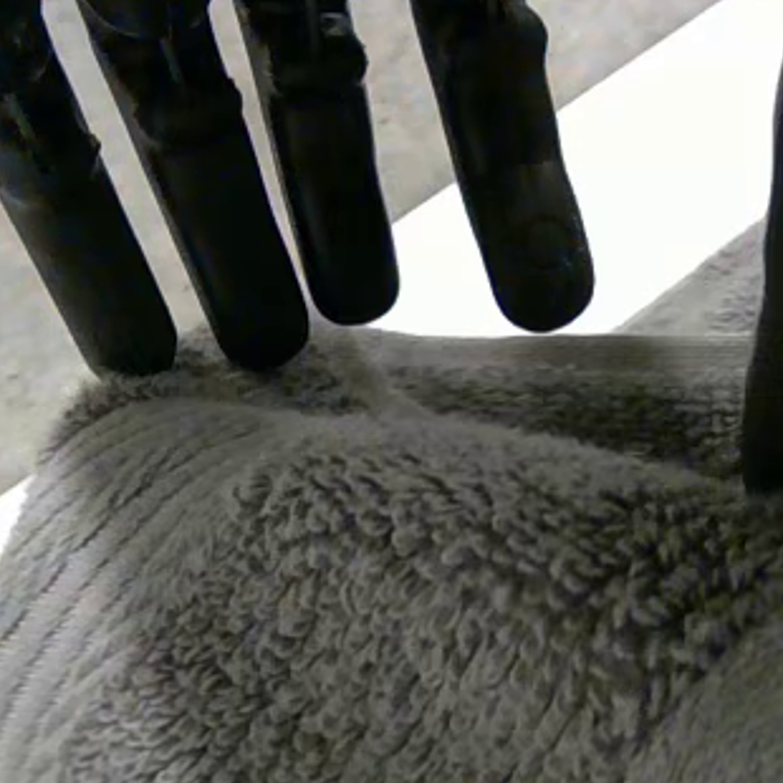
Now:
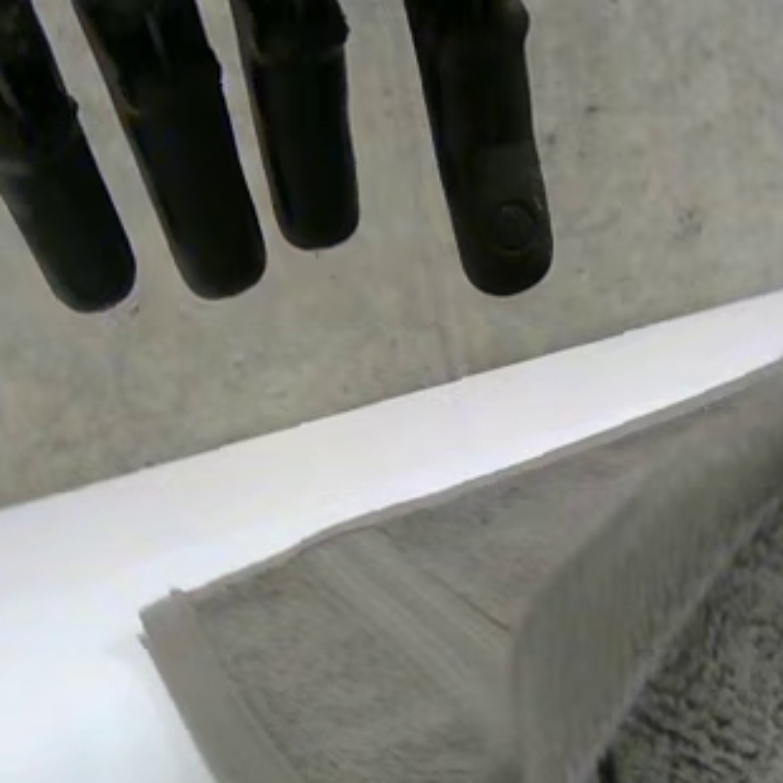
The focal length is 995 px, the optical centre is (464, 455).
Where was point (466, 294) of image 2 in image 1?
hidden
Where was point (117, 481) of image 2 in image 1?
out of view
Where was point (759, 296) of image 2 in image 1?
[616, 73]
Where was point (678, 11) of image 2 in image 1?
out of view
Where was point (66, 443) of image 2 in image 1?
out of view
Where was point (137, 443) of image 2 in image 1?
out of view
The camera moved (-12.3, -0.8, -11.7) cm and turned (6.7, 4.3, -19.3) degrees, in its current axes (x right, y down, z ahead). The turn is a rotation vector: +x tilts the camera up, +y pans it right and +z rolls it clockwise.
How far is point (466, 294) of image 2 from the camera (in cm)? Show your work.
Same point in image 1: hidden, so can't triangulate
Estimated depth ≈ 70.8 cm
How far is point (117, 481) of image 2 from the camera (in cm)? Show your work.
Same point in image 1: out of view, so can't triangulate
Estimated depth ≈ 62.6 cm
